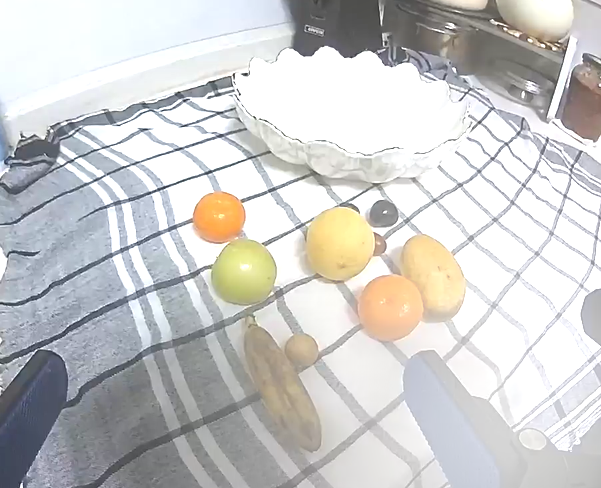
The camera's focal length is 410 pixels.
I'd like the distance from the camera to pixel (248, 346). approximately 26.2 cm
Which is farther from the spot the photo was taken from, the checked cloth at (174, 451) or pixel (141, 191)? pixel (141, 191)
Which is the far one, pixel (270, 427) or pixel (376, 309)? pixel (376, 309)
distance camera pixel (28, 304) approximately 28.1 cm
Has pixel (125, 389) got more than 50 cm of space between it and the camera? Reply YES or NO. NO
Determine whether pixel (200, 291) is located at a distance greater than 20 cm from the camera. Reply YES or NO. YES
